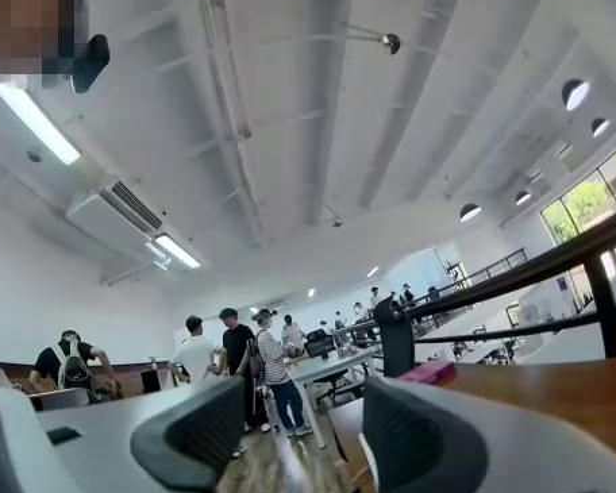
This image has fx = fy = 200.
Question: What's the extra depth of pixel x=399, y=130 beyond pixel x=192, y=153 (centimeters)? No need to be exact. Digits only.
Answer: 95

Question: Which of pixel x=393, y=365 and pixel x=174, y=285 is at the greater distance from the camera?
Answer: pixel x=174, y=285

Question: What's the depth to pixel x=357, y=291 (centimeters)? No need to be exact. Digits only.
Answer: 484

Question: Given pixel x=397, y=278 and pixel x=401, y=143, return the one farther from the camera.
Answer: pixel x=397, y=278

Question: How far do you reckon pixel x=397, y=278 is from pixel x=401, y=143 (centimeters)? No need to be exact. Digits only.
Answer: 316

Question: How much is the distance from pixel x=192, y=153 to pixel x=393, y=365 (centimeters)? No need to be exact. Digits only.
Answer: 292

